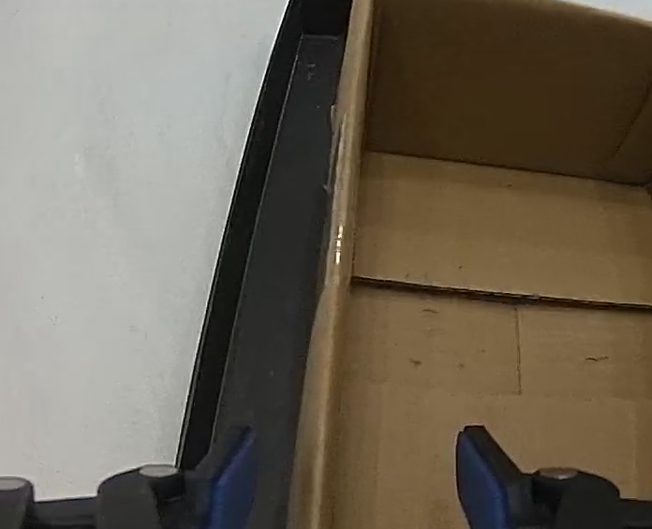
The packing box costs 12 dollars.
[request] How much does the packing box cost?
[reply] 12 dollars
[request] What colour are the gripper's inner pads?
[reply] Dark blue
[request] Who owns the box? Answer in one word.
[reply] Unknown
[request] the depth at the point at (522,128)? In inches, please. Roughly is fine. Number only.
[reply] 10
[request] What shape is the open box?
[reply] Rectangular
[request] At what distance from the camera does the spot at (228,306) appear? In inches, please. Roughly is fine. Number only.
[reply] 11
